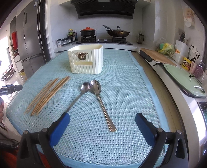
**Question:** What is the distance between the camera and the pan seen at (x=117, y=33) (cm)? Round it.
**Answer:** 78 cm

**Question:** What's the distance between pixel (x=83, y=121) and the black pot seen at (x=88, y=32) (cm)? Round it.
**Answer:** 108 cm

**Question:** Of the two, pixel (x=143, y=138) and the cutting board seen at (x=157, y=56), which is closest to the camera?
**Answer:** Pixel (x=143, y=138)

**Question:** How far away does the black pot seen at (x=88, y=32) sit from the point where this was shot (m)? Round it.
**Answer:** 0.85 m

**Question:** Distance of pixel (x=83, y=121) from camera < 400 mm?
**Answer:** Yes

